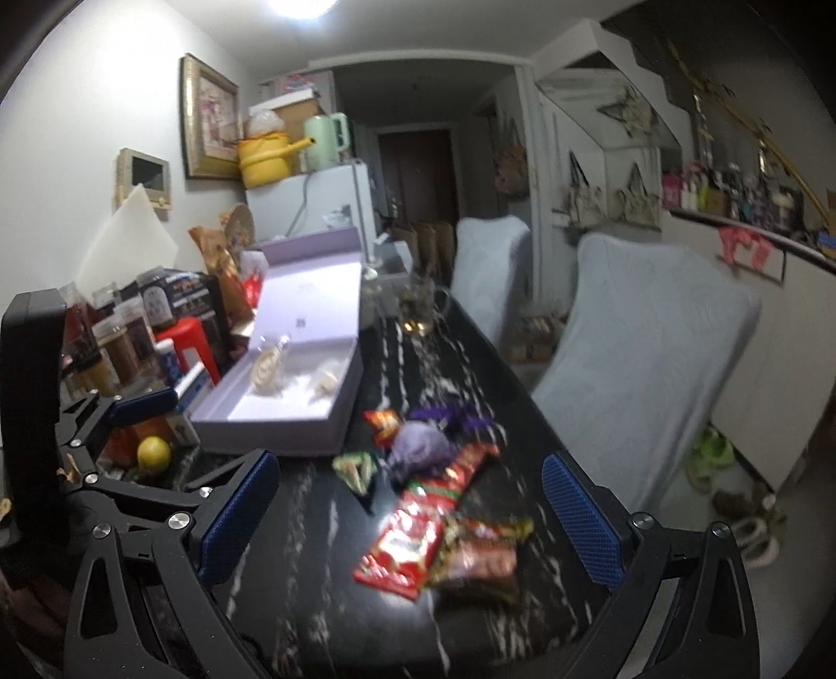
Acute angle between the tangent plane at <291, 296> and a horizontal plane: 35°
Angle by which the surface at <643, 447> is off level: 63°
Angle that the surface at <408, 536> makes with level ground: 2°
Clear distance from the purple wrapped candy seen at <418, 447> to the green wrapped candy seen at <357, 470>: 2.0 cm
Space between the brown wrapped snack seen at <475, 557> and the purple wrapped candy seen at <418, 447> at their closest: 7.6 cm
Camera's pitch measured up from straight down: 65°
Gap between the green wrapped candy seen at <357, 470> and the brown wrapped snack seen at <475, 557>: 9.0 cm
